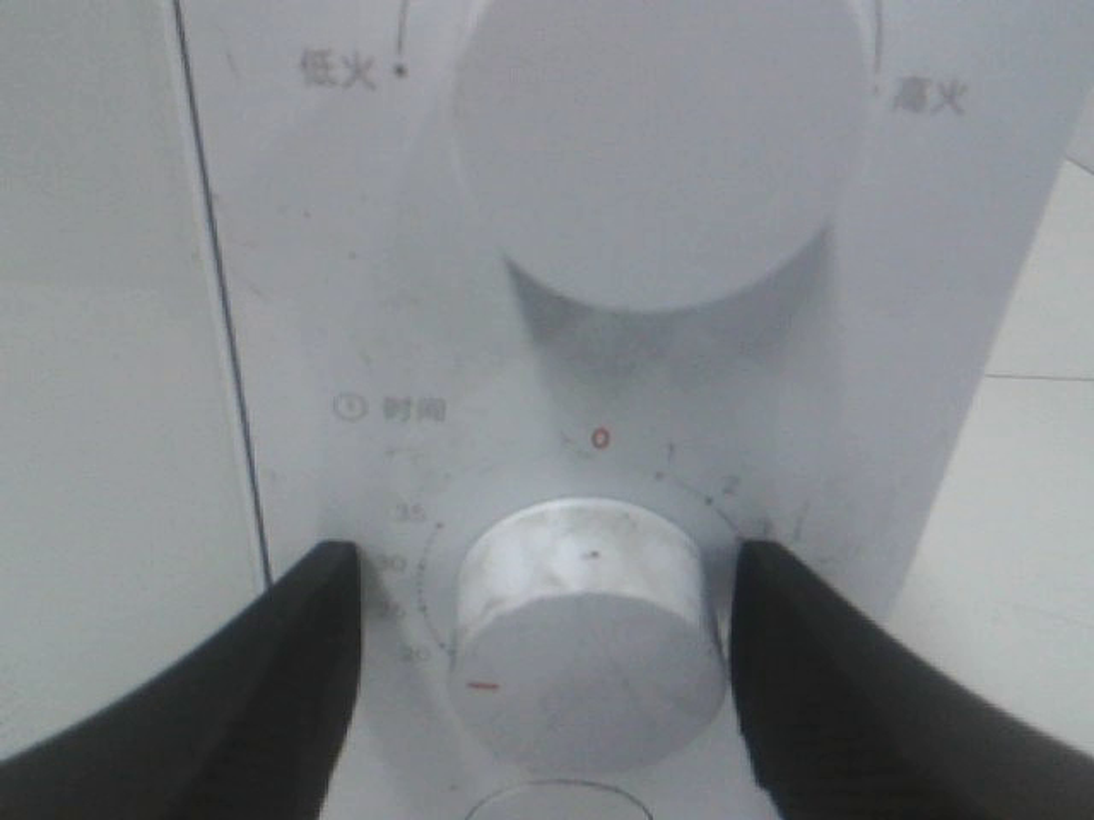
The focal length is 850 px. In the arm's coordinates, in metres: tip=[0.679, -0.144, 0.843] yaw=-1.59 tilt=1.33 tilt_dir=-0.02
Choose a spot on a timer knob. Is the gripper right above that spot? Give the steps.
Timer knob: pixel (582, 632)
Going straight down, the gripper lands at: (549, 599)
Gap right in the picture: about 0.004 m
Gap up in the picture: about -0.013 m
Picture right, in the arm's axes = (cos(yaw), sin(yaw)) = (cos(-1.59), sin(-1.59)) = (-0.019, -1.000)
Picture up, in the arm's axes = (-sin(yaw), cos(yaw)) = (1.000, -0.019)
Move = gap right * picture right + gap up * picture up = 0.004 * (-0.019, -1.000) + (-0.013) * (1.000, -0.019) = (-0.013, -0.004) m
Target = tip + move = (0.679, -0.144) + (-0.013, -0.004) = (0.666, -0.148) m
Distance to move = sqrt((-0.013)^2 + (-0.004)^2) = 0.014 m
Lined up (within 0.02 m)? 0.014 < 0.02, so yes
